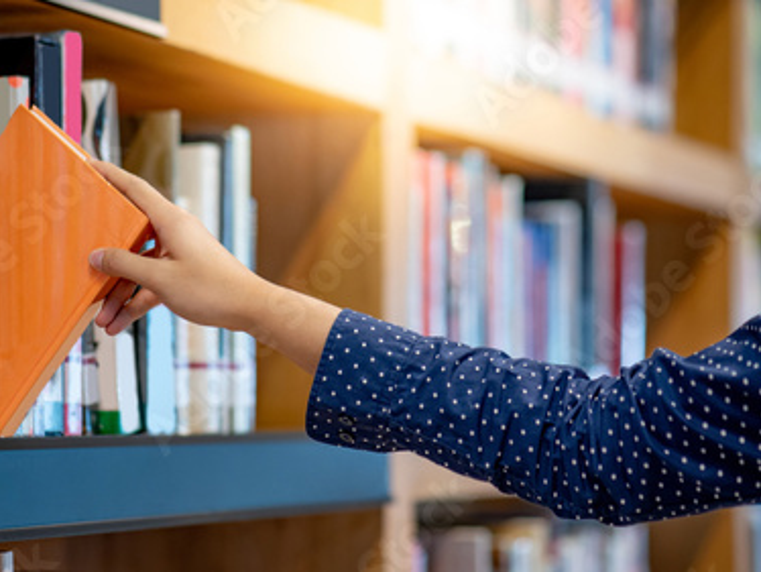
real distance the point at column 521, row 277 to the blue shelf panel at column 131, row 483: 0.73m
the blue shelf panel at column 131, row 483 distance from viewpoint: 1.56m
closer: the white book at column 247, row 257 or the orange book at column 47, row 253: the orange book
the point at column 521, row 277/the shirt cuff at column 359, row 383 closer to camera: the shirt cuff at column 359, row 383
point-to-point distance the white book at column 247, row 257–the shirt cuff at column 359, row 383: 0.31m
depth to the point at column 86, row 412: 1.59m
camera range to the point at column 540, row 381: 1.50m
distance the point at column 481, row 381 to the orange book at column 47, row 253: 0.32m
